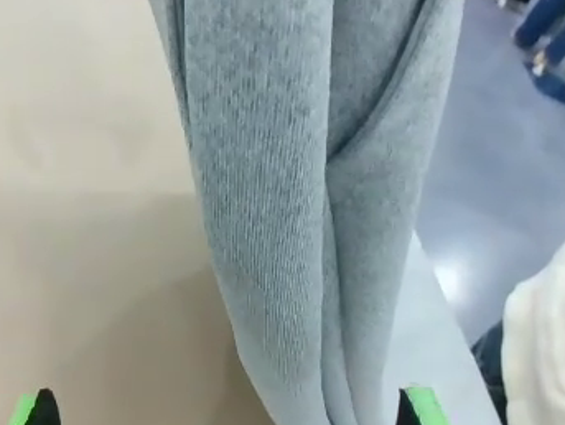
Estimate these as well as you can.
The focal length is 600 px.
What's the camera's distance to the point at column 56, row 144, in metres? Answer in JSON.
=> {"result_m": 0.567}
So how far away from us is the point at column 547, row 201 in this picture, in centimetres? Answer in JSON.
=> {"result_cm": 235.3}
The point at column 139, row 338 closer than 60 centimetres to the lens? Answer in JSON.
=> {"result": true}
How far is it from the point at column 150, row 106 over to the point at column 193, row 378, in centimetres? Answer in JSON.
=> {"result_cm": 32.4}
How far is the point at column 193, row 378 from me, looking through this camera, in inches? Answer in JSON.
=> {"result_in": 17.9}
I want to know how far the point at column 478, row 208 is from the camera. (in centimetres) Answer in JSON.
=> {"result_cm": 215.2}
